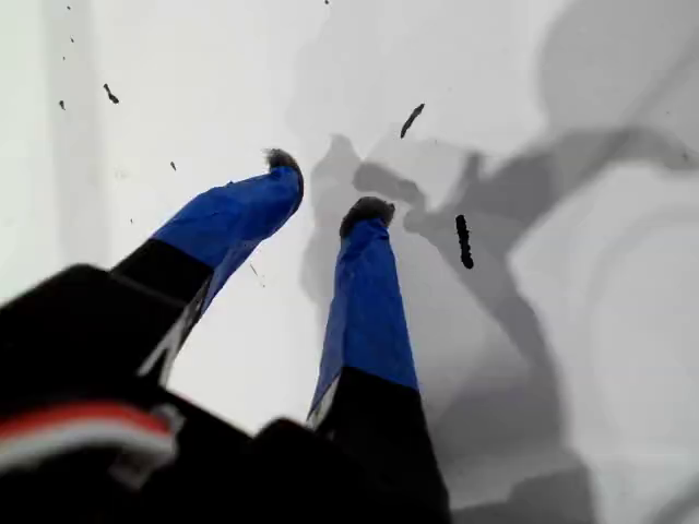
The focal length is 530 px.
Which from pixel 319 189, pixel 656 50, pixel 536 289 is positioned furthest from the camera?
pixel 319 189

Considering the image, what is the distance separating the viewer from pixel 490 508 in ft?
0.638

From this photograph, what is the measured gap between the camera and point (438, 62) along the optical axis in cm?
17.3

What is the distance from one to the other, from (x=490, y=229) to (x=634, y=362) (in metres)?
0.058

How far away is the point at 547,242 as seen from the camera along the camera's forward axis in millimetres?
167

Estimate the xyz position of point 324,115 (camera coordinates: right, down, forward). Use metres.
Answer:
(-0.008, -0.054, 0.197)

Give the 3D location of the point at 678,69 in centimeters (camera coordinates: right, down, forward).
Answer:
(8.8, -5.1, 14.3)

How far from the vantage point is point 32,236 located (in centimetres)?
30.4

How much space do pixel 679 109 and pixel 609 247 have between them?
4.1cm

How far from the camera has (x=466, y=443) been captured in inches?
7.66

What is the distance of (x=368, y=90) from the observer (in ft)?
0.614

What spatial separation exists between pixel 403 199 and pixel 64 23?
191 mm

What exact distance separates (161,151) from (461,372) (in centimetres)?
16.1

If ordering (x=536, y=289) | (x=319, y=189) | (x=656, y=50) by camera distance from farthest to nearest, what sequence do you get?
(x=319, y=189) > (x=536, y=289) > (x=656, y=50)

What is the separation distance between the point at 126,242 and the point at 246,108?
10.0 centimetres

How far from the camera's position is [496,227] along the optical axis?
0.572ft

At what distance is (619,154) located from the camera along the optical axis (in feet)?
0.503

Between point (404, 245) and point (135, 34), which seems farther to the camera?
point (135, 34)

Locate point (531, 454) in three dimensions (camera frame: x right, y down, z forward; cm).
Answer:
(6.3, 6.5, 18.3)

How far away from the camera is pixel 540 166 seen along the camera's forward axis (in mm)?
164

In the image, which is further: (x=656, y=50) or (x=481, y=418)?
(x=481, y=418)

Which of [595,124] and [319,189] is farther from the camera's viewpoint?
[319,189]

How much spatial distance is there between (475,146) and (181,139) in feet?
0.426
